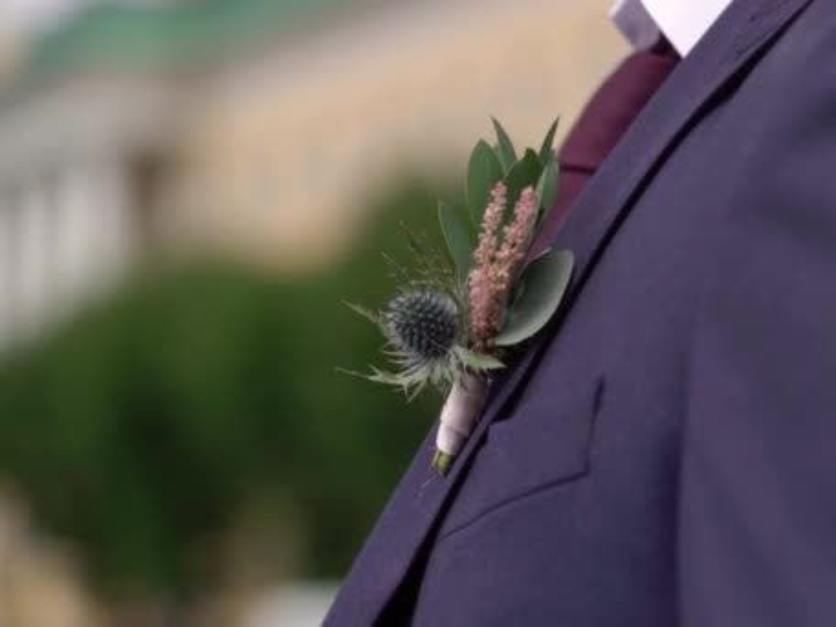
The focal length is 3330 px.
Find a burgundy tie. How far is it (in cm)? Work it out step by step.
Location: (605, 125)
Opposite edges: (536, 248), (662, 39)
Size in pixels = sqrt((662 - 536)^2 + (248 - 39)^2) = 244 px
Real size ≈ 10.4 cm
Depth = focal length * real size / size in pixels = 3330 * 10.4 / 244 = 141.9 cm
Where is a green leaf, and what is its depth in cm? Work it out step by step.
Location: (536, 297)
Opposite edges: (506, 345), (565, 252)
Size in pixels = sqrt((565 - 506)^2 + (345 - 252)^2) = 110 px
Real size ≈ 3.9 cm
Depth = focal length * real size / size in pixels = 3330 * 3.9 / 110 = 118.1 cm
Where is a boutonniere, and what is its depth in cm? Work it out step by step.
Location: (473, 286)
Opposite edges: (433, 462), (550, 125)
Size in pixels = sqrt((550 - 433)^2 + (462 - 125)^2) = 357 px
Real size ≈ 13.3 cm
Depth = focal length * real size / size in pixels = 3330 * 13.3 / 357 = 124.1 cm
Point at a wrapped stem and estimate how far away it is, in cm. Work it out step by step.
Location: (459, 418)
Opposite edges: (439, 472), (475, 376)
Size in pixels = sqrt((475 - 439)^2 + (472 - 376)^2) = 103 px
Real size ≈ 3.7 cm
Depth = focal length * real size / size in pixels = 3330 * 3.7 / 103 = 119.6 cm
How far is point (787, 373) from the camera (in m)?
1.00
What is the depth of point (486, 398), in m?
1.22
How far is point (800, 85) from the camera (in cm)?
104.4
